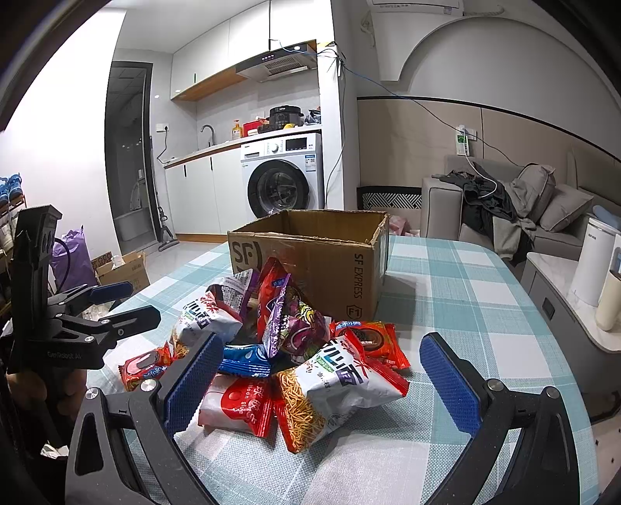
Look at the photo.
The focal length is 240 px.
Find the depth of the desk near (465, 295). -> 32.0 centimetres.
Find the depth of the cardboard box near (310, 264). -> 26.5 centimetres.
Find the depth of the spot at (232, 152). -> 188.0 centimetres.
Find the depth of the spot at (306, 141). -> 148.5 centimetres.
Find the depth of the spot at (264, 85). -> 205.7 centimetres.
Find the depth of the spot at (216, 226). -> 232.3 centimetres.
